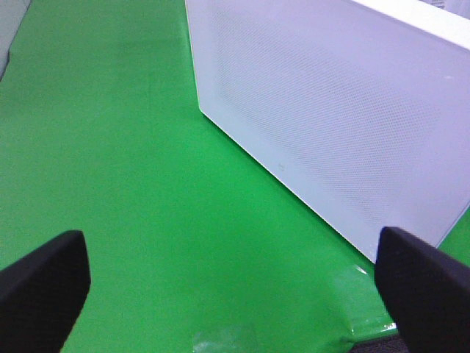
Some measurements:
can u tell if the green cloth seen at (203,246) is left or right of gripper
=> left
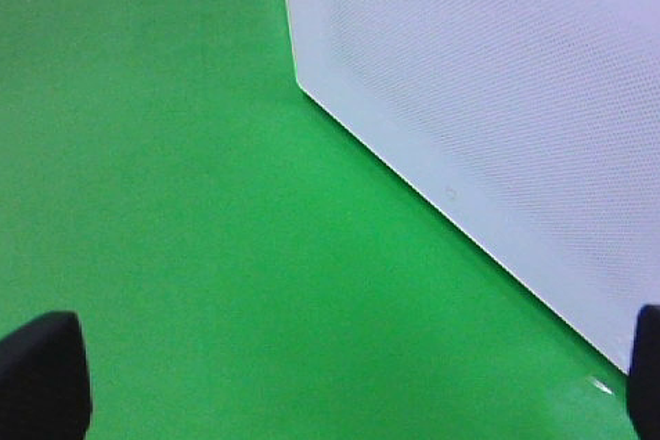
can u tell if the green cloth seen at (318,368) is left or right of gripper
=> left
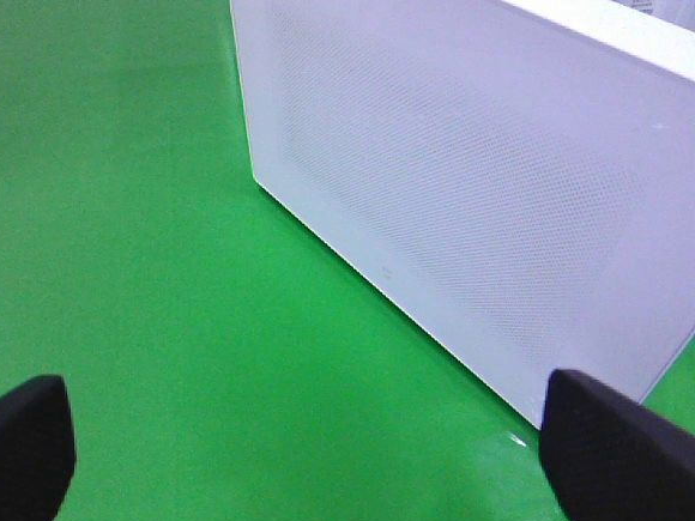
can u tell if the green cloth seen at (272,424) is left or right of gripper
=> left
